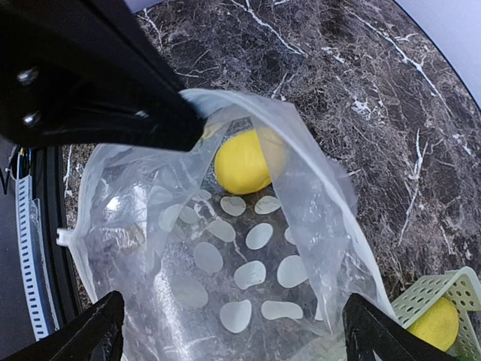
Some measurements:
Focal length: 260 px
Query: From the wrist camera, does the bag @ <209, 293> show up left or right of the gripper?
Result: Left.
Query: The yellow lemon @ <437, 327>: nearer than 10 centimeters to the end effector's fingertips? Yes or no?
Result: No.
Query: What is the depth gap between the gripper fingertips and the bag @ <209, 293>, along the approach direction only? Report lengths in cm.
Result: 13.3 centimeters.
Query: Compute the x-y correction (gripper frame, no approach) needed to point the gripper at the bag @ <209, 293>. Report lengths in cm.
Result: Left: 2.9 centimeters, down: 15.0 centimeters.
